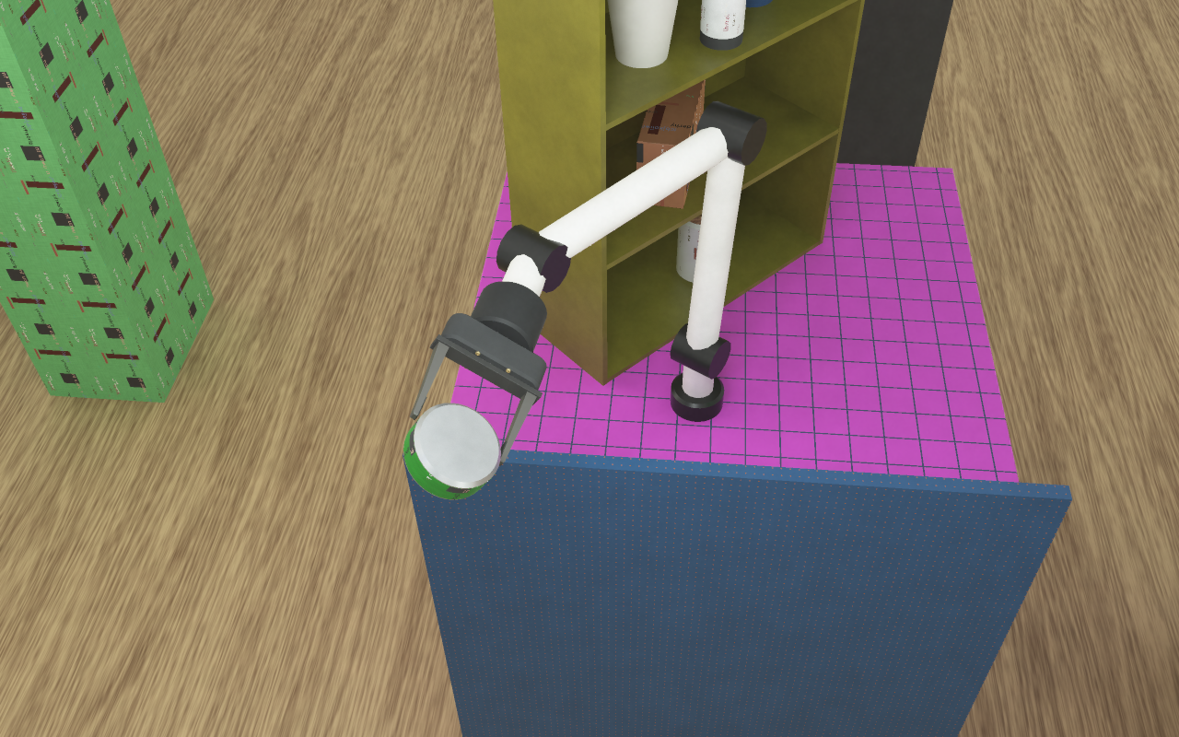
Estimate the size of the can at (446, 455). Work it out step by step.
Actual size ≈ 8.7 cm
Edges: (418, 484), (484, 418)
Size in pixels = √((484 - 418)² + (484 - 418)²) = 93 px
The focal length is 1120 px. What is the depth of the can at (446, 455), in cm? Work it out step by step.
Distance = focal length × actual size / size in pixels = 1120 × 8.7 / 93 = 104.8 cm
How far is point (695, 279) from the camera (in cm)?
136.7
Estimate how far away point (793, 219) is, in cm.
177.1
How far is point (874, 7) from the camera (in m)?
2.02
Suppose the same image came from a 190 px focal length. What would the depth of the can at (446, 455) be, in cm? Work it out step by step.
Distance = focal length × actual size / size in pixels = 190 × 8.7 / 93 = 17.8 cm
